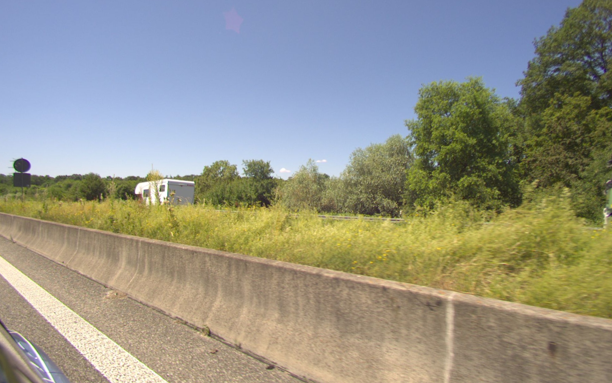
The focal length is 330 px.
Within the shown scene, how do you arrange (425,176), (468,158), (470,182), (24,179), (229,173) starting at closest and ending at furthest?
1. (24,179)
2. (470,182)
3. (468,158)
4. (425,176)
5. (229,173)

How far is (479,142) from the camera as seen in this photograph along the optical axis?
25.9 m

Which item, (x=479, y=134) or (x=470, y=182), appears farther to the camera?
(x=479, y=134)

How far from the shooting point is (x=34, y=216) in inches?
435

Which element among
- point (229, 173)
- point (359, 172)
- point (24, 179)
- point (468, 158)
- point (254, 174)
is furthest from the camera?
point (229, 173)

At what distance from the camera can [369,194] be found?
118ft

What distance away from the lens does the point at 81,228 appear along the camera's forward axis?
23.3 feet

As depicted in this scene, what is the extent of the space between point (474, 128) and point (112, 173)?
25.4 metres

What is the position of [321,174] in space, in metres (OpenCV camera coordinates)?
(1.86, -2.04, 40.53)

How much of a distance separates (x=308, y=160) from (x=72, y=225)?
32.5 metres

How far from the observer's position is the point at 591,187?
23.3 meters

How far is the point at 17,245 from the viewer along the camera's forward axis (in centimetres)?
1029

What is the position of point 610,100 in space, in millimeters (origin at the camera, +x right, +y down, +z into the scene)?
(30414, -8759, 33487)

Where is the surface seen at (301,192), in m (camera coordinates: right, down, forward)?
(-0.49, 0.05, 38.03)

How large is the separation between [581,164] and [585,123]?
21.3 feet

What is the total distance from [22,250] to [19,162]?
39.9ft

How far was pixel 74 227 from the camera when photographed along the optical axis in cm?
739

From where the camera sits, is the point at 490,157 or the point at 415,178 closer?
the point at 490,157

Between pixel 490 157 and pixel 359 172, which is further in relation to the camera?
pixel 359 172

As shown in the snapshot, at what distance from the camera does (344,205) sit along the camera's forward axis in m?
34.4

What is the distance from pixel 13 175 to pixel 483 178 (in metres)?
30.0

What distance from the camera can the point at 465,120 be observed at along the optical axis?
84.1ft

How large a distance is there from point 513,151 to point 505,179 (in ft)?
9.63
